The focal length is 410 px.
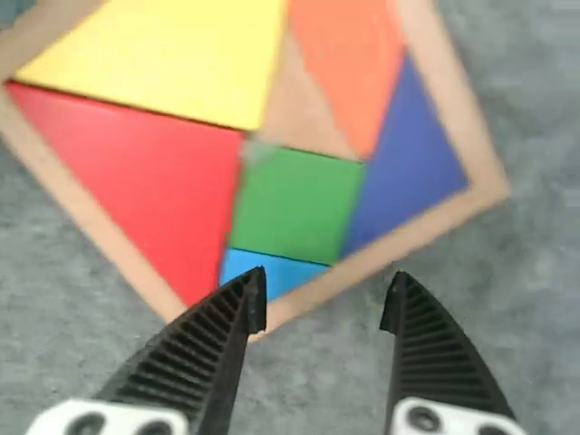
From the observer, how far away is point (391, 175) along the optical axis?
0.140m

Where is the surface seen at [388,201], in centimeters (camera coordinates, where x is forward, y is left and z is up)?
(14.3, -3.6, 0.4)

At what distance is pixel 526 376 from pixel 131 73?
19.5 cm

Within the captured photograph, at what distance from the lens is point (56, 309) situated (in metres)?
0.156

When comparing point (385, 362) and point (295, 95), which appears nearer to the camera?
point (295, 95)

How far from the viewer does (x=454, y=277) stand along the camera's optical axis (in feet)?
0.524

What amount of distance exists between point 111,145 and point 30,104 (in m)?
0.026

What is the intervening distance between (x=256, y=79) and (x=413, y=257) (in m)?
0.086

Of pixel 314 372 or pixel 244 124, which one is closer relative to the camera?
pixel 244 124

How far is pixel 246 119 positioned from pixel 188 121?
1.8 cm

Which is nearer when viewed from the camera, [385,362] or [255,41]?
[255,41]

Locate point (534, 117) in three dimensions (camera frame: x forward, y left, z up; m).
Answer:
(0.141, -0.085, 0.033)

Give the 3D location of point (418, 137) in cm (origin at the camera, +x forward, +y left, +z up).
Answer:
(13.6, -4.4, 2.5)

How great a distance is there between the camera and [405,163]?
13.9 cm

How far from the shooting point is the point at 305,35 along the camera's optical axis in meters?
0.125

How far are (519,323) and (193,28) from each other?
0.165 meters

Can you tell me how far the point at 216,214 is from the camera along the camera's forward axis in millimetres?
138

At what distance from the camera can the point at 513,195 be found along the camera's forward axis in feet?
0.492

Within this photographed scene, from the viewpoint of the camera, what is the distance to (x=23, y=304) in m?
0.154

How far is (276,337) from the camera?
0.540ft

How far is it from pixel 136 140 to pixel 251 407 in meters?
0.119
